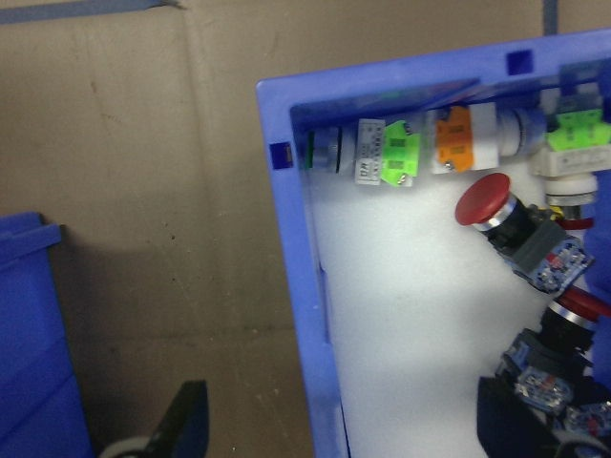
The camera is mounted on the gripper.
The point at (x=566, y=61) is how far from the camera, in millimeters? 161 millimeters
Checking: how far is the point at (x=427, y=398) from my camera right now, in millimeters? 300 millimeters
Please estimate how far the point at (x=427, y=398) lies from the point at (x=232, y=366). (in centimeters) 14.1 centimeters
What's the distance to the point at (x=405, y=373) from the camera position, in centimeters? 29.7 centimeters
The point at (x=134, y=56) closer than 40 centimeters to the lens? Yes
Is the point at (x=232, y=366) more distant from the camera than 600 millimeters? No
